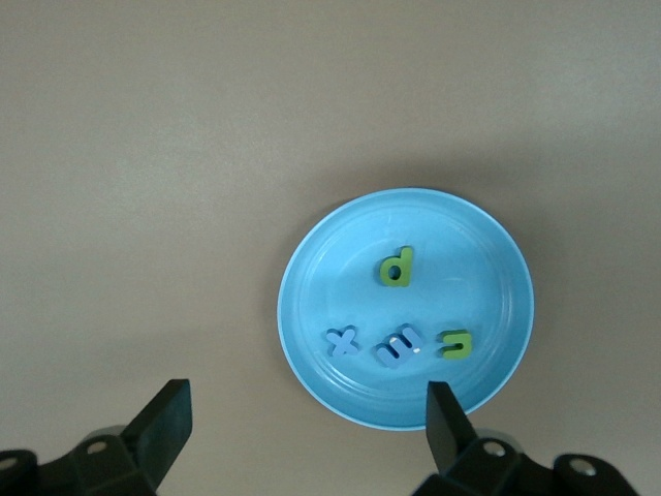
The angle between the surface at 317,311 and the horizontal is 11°.
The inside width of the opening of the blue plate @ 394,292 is 190 mm.
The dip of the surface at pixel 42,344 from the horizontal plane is 0°.
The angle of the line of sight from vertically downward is 11°.
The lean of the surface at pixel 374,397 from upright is 61°.
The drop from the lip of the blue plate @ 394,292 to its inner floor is 23 mm.
